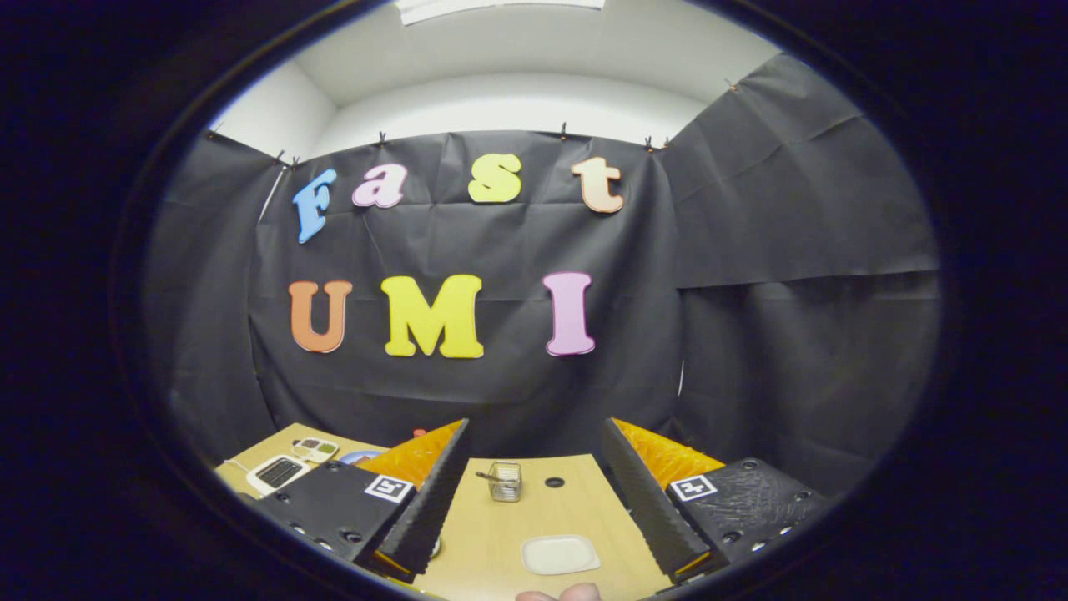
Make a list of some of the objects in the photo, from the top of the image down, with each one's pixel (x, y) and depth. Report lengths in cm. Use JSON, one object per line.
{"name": "yellow foam letter", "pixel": [496, 179], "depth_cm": 88.3}
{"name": "pink foam letter", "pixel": [384, 184], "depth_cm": 82.2}
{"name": "pink foam letter", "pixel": [566, 290], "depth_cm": 89.0}
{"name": "yellow foam letter", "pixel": [452, 311], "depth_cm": 86.6}

